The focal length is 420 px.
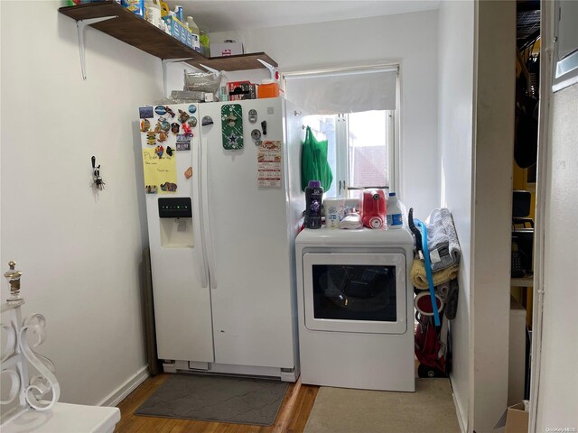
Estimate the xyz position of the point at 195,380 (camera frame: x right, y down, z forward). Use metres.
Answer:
(-0.59, 1.04, 2.66)

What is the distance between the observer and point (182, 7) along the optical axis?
114 inches

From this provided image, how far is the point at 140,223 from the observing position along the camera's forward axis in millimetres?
2680

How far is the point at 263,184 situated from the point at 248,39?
5.28 ft

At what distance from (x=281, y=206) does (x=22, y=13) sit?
4.96ft

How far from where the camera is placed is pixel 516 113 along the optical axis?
185 centimetres

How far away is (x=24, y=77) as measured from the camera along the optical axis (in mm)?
1828

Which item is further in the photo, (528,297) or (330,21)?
(330,21)

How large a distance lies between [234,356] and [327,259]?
2.84 ft

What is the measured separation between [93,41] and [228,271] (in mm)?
1477

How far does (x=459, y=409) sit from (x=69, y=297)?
6.71 ft

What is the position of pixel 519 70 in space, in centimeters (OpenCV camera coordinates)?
(104, -66, 190)

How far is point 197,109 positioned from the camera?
247 cm

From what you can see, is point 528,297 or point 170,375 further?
point 170,375

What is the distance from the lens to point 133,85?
8.60ft

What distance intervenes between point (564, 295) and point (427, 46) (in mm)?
2656

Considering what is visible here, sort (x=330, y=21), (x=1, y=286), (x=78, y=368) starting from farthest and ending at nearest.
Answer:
(x=330, y=21) > (x=78, y=368) > (x=1, y=286)

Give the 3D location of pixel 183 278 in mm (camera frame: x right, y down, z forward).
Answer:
(-654, 385, 2615)

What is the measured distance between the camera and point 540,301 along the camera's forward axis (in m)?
1.11

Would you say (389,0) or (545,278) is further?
(389,0)

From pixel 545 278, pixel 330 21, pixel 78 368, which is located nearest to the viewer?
pixel 545 278

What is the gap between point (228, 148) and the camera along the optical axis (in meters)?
2.46

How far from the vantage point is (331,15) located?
126 inches
